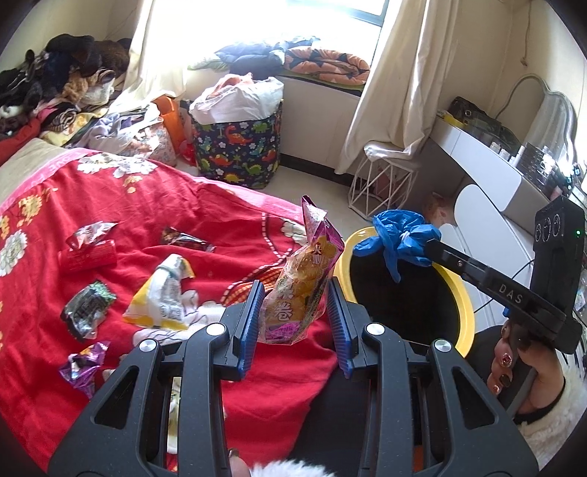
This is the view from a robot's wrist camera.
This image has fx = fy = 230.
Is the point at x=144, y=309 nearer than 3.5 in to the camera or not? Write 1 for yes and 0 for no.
0
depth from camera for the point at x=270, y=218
Approximately 14.2 in.
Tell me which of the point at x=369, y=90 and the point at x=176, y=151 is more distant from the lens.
I think the point at x=176, y=151.
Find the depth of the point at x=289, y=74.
The depth is 46.3 in.
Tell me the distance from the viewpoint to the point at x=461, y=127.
Around 35.4 in.
